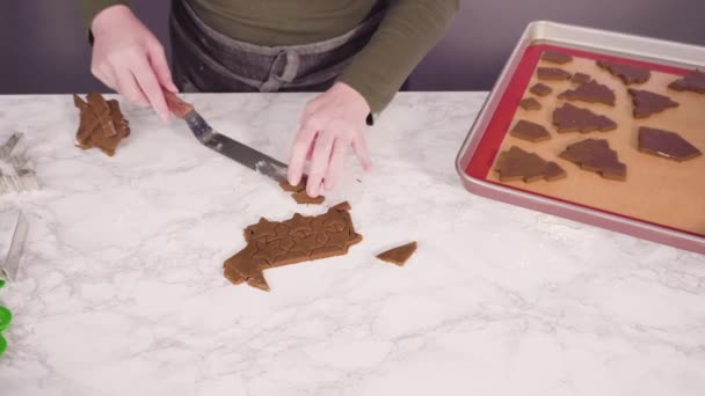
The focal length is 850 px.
Q: Can you estimate how wide the metal spatula actually is?
A: The estimated width of the metal spatula is 25 millimeters.
Q: From end to end, how long is the tree-shaped cookie near (596, 158)?
A: Judging from the image, the tree-shaped cookie near (596, 158) is about 85 millimeters long.
Q: Give me the direct distance from the tree-shaped cookie near (596, 158) to the metal spatula near (225, 141).
A: As the crow flies, the tree-shaped cookie near (596, 158) to the metal spatula near (225, 141) is 501 millimeters.
